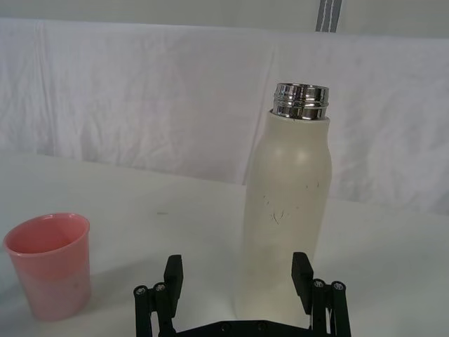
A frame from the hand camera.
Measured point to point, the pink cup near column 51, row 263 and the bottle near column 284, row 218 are 7.8 in apart.
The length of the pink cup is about 4.0 in.
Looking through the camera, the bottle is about 8.3 in away.
